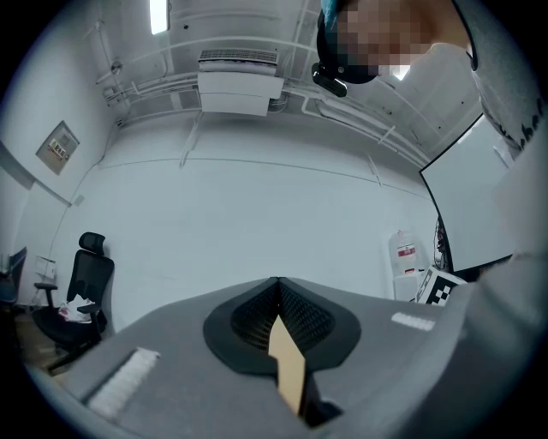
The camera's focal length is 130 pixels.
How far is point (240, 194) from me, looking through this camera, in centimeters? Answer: ~107.7 centimeters
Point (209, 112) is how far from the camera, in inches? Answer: ~58.5 inches
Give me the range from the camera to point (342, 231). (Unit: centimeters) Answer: ~112.4 centimeters
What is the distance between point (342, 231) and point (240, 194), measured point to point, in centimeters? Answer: ~98.2 centimeters
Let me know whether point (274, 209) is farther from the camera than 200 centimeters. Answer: no
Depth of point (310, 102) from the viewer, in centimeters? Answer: ~129.8 centimeters
